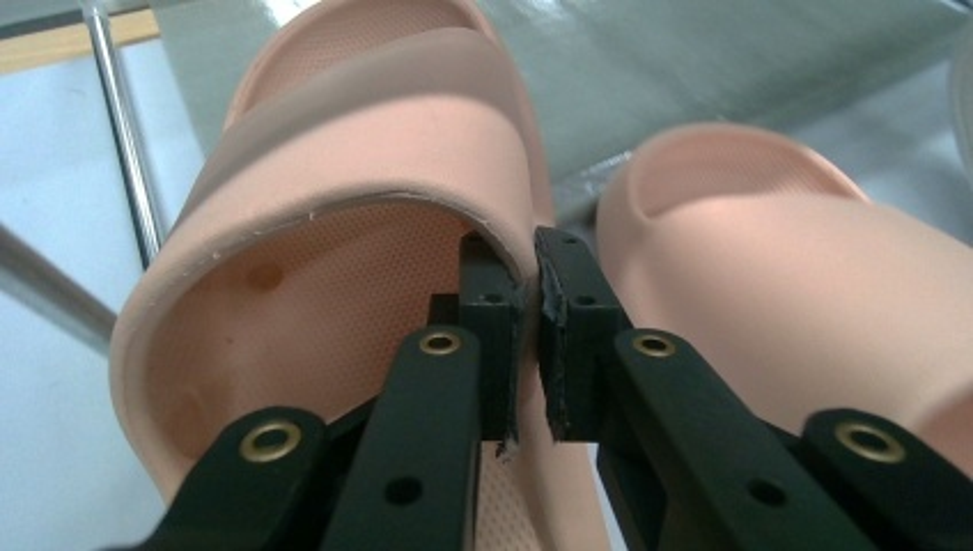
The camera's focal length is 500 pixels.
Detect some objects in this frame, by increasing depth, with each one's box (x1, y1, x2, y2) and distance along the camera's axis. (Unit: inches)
- metal rod: [0, 225, 115, 354]; 4.1 in
- metal rod: [83, 0, 163, 266]; 8.1 in

